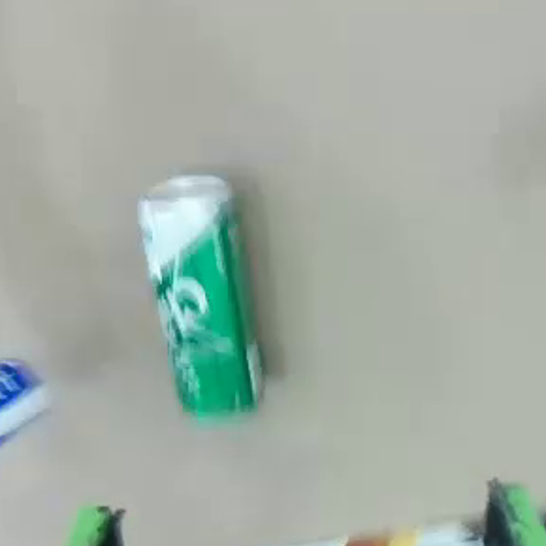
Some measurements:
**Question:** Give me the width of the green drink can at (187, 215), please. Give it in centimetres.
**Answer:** About 4.9 centimetres.

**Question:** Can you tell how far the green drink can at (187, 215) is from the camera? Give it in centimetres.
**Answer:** About 33.2 centimetres.

